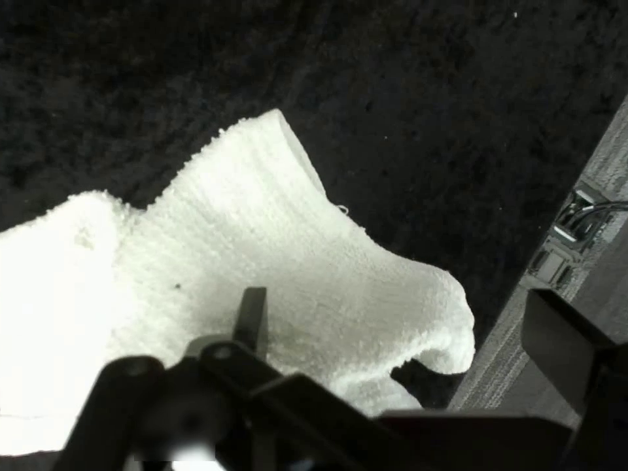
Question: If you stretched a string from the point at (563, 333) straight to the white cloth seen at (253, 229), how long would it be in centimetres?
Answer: 11.5 cm

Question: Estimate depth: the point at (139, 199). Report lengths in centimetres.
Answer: 20.4 cm

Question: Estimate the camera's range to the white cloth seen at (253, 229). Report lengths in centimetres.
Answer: 19.4 cm

